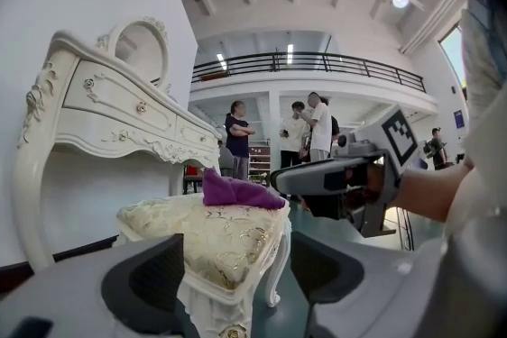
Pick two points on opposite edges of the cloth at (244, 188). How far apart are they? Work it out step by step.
Physical size ≈ 11.7 cm
Opposite edges: (202, 186), (268, 190)
Size in pixels = √((268 - 202)² + (190 - 186)²) = 66 px
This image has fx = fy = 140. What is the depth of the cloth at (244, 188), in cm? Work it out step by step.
Depth = focal length · physical size / size in pixels = 140 · 11.7 / 66 = 24.8 cm
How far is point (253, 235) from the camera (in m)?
0.133
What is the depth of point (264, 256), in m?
0.137
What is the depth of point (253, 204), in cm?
23.0
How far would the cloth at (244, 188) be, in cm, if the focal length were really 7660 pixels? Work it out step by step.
Depth = focal length · physical size / size in pixels = 7660 · 11.7 / 66 = 1357.9 cm
